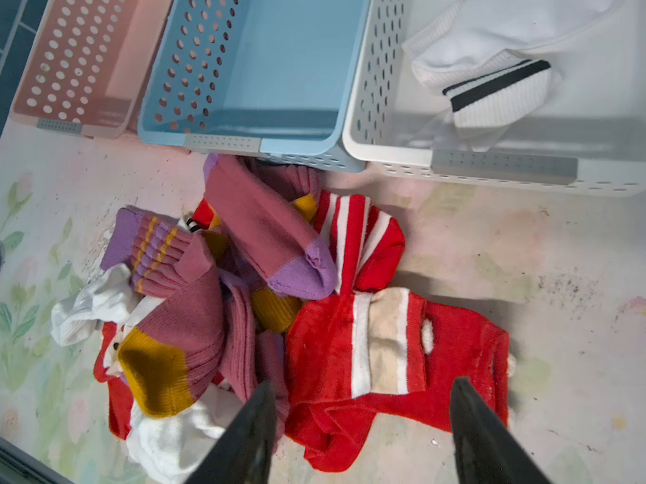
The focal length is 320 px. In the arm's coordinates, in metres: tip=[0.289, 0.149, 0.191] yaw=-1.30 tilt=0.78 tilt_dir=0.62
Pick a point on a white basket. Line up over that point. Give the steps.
White basket: at (634, 125)
Spot straight below the gripper: (425, 337)
Gap right in the image ≈ 0.164 m
Gap up in the image ≈ 0.149 m
Image right, in the arm's axes = (cos(yaw), sin(yaw)) = (cos(-1.30), sin(-1.30)) = (0.267, -0.964)
Image up, in the arm's axes = (-sin(yaw), cos(yaw)) = (0.964, 0.267)
Move = gap right * image right + gap up * image up = 0.164 * (0.267, -0.964) + 0.149 * (0.964, 0.267) = (0.187, -0.118) m
New position = tip + move = (0.289, 0.149) + (0.187, -0.118) = (0.476, 0.031) m
Distance to move = sqrt(0.187^2 + (-0.118)^2) = 0.221 m
Lined up to begin with (within 0.02 m)? 0.221 >= 0.02, so no
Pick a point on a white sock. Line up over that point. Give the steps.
White sock: at (525, 11)
Spot straight below the gripper: (425, 337)
Gap right in the image ≈ 0.100 m
Gap up in the image ≈ 0.258 m
Image right, in the arm's axes = (cos(yaw), sin(yaw)) = (cos(-1.30), sin(-1.30)) = (0.267, -0.964)
Image up, in the arm's axes = (-sin(yaw), cos(yaw)) = (0.964, 0.267)
Move = gap right * image right + gap up * image up = 0.100 * (0.267, -0.964) + 0.258 * (0.964, 0.267) = (0.275, -0.028) m
New position = tip + move = (0.289, 0.149) + (0.275, -0.028) = (0.564, 0.121) m
Distance to move = sqrt(0.275^2 + (-0.028)^2) = 0.276 m
Lined up to begin with (within 0.02 m)? 0.276 >= 0.02, so no
